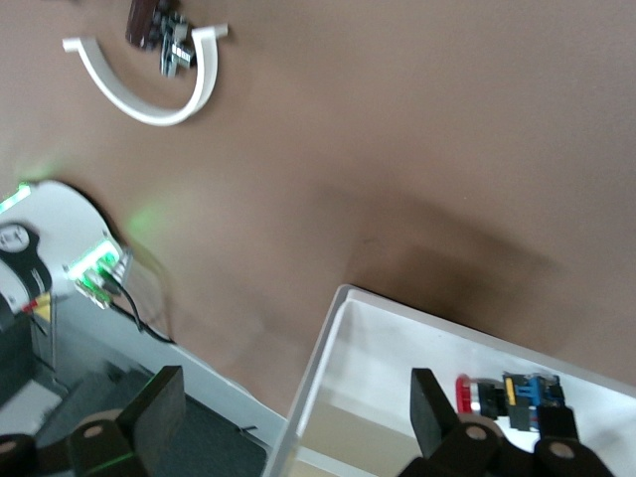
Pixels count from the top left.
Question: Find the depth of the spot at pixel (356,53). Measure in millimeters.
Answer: 343 millimeters

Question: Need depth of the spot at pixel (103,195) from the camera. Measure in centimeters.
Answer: 57.6 centimeters

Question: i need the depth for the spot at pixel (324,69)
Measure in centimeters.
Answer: 36.1 centimeters

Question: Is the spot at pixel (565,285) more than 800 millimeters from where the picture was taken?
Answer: no

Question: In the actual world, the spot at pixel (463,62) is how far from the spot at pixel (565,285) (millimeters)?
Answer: 261 millimeters

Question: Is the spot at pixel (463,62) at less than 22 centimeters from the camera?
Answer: no

